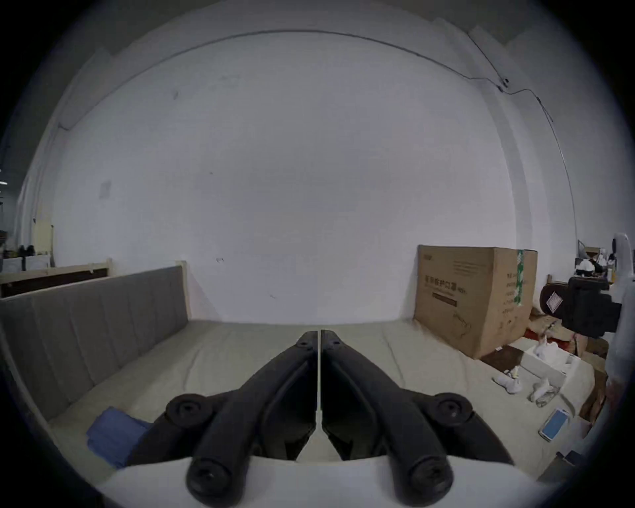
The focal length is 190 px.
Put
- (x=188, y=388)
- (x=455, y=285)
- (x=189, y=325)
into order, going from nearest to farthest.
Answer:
1. (x=188, y=388)
2. (x=455, y=285)
3. (x=189, y=325)

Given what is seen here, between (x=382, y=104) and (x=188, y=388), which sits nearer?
(x=188, y=388)

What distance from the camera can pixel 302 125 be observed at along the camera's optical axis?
3.351 ft

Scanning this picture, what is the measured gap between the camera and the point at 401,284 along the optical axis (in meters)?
1.13

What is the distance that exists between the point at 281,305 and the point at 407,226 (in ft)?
3.04

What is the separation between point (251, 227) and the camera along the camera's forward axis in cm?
104.2

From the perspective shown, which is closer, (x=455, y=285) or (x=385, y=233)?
(x=455, y=285)

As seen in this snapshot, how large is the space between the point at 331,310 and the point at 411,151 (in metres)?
1.21

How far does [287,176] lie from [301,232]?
0.35 m

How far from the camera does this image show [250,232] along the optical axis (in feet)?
3.42

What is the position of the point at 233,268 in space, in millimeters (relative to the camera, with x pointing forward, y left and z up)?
(1045, 498, -80)

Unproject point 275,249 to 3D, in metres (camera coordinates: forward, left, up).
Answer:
(1.059, 0.240, 0.029)

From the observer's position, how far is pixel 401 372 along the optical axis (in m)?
0.58

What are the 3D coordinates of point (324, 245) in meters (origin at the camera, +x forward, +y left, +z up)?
(1.080, -0.037, 0.054)

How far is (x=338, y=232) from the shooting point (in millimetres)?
1082

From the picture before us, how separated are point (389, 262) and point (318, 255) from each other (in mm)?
447

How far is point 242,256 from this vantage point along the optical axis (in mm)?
1046

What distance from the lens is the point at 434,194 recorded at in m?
1.12

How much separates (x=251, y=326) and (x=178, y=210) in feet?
2.91

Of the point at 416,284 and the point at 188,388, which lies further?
the point at 416,284

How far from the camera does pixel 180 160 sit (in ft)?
3.18

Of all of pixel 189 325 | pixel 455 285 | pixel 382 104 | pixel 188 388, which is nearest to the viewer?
pixel 188 388

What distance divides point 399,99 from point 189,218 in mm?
1752
